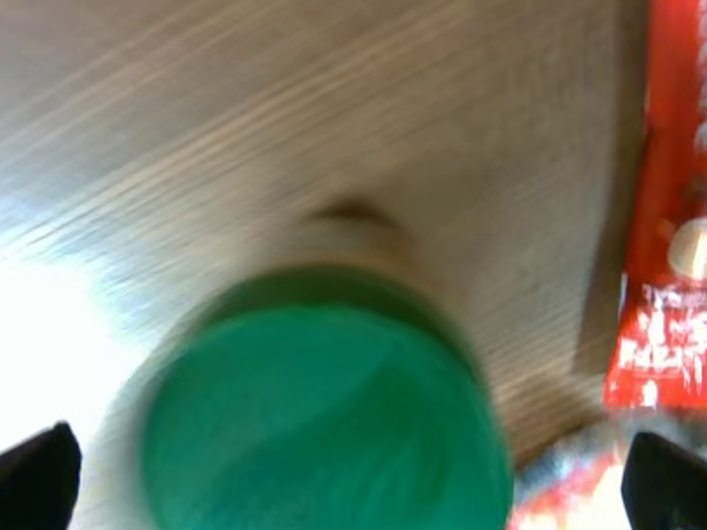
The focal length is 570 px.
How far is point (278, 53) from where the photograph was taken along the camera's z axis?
0.154 m

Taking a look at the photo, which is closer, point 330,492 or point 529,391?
point 330,492

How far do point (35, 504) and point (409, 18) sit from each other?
5.36 inches

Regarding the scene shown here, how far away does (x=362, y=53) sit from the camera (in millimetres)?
153

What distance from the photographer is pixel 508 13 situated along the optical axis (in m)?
0.148

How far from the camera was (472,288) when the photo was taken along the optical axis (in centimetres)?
16.8

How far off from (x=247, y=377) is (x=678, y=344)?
0.125m

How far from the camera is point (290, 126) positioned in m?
0.158

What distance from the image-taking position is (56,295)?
175 millimetres

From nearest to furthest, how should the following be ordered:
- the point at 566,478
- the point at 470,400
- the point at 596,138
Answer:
the point at 470,400 → the point at 596,138 → the point at 566,478

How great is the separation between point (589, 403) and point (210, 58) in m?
0.151

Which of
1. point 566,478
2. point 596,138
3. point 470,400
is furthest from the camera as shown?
point 566,478

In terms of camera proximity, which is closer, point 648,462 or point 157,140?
point 648,462

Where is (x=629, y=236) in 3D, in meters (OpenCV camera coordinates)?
(0.079, -0.008, 0.161)

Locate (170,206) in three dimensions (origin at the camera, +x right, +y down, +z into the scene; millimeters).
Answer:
(-54, -17, 167)

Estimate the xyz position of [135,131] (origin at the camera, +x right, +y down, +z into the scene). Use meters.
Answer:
(-0.063, -0.038, 0.161)

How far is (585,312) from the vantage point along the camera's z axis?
0.168 metres

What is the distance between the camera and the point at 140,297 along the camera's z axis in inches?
6.84

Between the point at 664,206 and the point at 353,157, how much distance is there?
3.30 inches

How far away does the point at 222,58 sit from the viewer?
15.5 cm

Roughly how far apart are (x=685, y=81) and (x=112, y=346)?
17.9 centimetres

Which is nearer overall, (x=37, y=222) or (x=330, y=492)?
(x=330, y=492)

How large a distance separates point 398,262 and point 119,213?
3.31 inches
